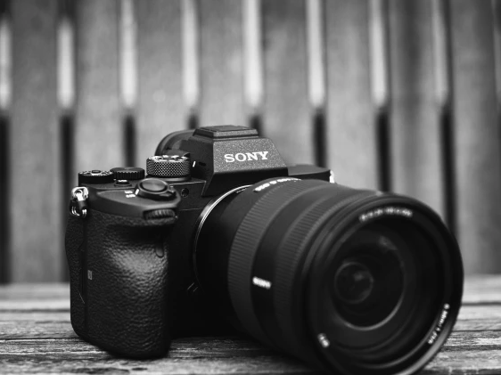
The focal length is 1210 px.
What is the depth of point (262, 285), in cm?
50.7
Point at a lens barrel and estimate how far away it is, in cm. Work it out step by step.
Pixel: (332, 274)
Edges: (196, 232), (455, 312)
Apparent size = √((455 − 196)² + (312 − 232)²) = 271 px
Actual size ≈ 11.6 cm
Distance from the camera = focal length × actual size ÷ apparent size = 1210 × 11.6 ÷ 271 = 51.8 cm
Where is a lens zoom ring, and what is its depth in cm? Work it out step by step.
Pixel: (250, 247)
Edges: (242, 322), (277, 184)
Apparent size = √((277 − 242)² + (322 − 184)²) = 142 px
Actual size ≈ 6.3 cm
Distance from the camera = focal length × actual size ÷ apparent size = 1210 × 6.3 ÷ 142 = 53.7 cm
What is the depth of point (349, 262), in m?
0.51
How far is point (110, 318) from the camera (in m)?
0.55
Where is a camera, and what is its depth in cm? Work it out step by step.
Pixel: (258, 259)
Edges: (68, 227), (461, 294)
Apparent size = √((461 − 68)² + (294 − 227)²) = 399 px
Actual size ≈ 17.7 cm
Distance from the camera = focal length × actual size ÷ apparent size = 1210 × 17.7 ÷ 399 = 53.7 cm
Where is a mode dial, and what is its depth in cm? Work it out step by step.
Pixel: (168, 167)
Edges: (146, 165), (191, 168)
Apparent size = √((191 − 146)² + (168 − 165)²) = 45 px
Actual size ≈ 2.2 cm
Distance from the camera = focal length × actual size ÷ apparent size = 1210 × 2.2 ÷ 45 = 59.2 cm
